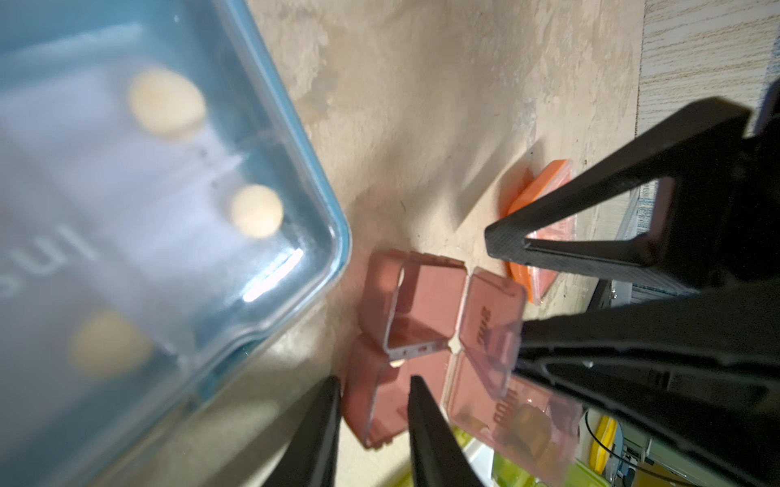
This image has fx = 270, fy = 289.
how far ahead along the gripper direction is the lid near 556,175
9.7 centimeters more.
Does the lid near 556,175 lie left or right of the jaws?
Right, judging by the image.
